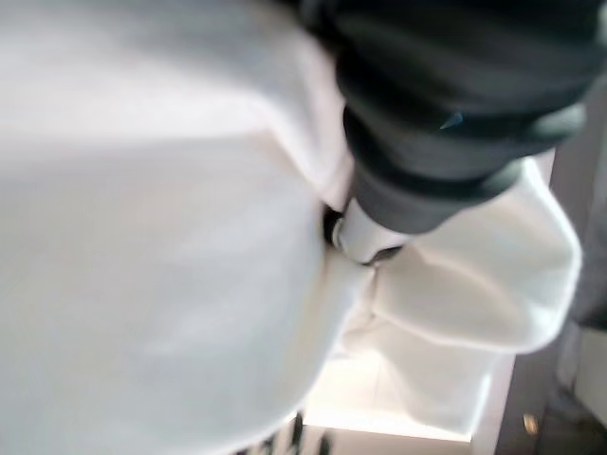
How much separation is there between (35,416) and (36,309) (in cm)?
3.5

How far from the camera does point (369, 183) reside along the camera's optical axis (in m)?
0.090

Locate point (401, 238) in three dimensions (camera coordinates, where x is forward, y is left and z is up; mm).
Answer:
(111, -34, 2)

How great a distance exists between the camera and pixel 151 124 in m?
0.088

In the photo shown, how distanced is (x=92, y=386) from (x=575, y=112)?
0.163m

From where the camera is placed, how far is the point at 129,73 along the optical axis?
79 millimetres

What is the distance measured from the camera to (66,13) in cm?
7.0

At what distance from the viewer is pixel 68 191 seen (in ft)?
0.311

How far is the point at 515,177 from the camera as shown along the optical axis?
8.5cm

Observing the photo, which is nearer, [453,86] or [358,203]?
[453,86]

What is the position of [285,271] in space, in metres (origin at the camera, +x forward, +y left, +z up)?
(0.115, 0.010, -0.010)

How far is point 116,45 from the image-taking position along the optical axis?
0.248 ft

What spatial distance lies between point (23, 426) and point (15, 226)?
6.3 centimetres

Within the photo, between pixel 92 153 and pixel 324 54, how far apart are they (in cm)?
7.6

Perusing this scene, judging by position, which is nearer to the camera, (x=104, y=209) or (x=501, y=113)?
(x=501, y=113)

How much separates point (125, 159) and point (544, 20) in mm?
110

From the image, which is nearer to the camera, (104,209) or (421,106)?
(421,106)

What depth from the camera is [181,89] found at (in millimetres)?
83

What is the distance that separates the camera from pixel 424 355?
0.132 metres

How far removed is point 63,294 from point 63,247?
1.6cm

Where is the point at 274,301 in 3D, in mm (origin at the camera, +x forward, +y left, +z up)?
(115, 14, -22)
